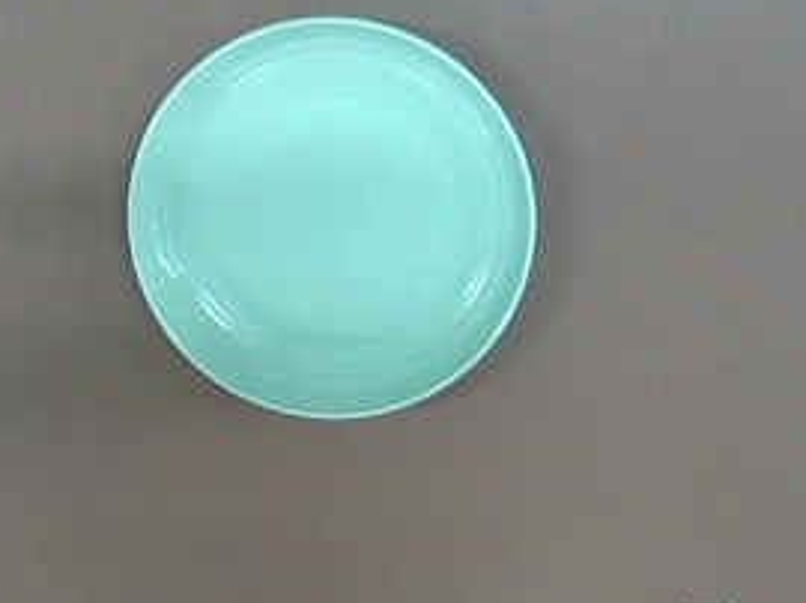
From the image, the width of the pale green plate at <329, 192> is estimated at 19.8 cm.
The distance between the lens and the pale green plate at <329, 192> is 58.1 cm.
